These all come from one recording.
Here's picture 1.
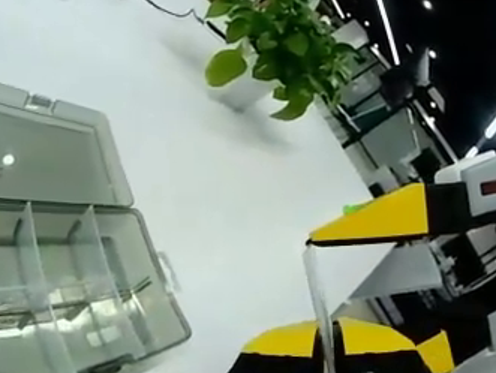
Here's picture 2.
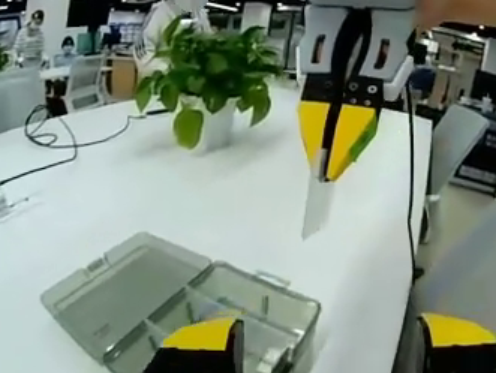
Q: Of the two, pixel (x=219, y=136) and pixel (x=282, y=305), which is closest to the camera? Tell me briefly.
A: Closer: pixel (x=282, y=305)
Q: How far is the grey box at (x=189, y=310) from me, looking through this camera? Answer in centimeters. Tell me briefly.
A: Roughly 28.8 cm.
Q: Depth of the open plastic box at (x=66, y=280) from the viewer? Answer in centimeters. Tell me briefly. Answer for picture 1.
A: Somewhere near 21.6 cm.
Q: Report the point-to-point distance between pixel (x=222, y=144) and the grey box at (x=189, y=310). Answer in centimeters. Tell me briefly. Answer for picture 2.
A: Just about 54.6 cm.
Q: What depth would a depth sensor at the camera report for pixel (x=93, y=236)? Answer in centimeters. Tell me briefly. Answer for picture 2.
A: Approximately 41.6 cm.
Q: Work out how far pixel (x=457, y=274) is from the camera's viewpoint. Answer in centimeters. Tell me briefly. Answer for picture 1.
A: The camera is 273.3 cm from pixel (x=457, y=274).
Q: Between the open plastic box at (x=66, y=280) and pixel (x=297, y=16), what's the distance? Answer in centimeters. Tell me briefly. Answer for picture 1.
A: I'd say 62.3 cm.
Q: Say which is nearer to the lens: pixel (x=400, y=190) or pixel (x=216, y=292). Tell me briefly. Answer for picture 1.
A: Closer: pixel (x=400, y=190)
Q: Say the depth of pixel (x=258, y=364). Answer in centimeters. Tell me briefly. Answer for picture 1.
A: About 7.7 cm from the camera.
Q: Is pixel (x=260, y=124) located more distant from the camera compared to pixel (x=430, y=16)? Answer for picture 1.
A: no
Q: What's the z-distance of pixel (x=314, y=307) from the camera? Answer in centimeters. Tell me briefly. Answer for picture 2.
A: 26.1 cm, roughly.
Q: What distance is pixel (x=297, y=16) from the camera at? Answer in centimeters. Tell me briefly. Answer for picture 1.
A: I'd say 59.4 cm.
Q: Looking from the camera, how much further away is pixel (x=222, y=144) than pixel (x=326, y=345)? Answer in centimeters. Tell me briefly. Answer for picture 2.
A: 51.4 cm more distance.
